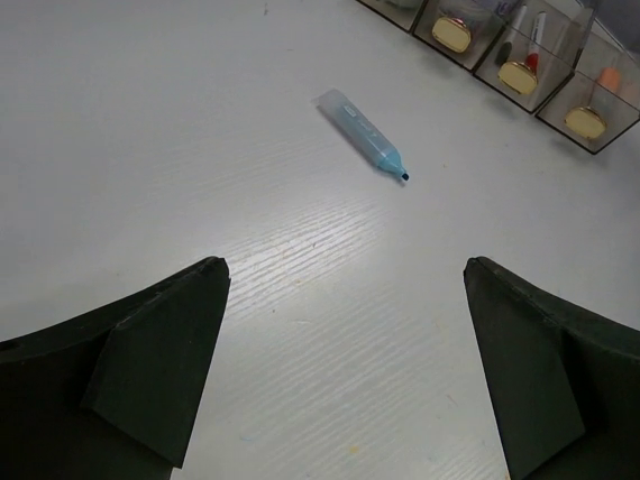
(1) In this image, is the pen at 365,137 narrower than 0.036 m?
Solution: yes
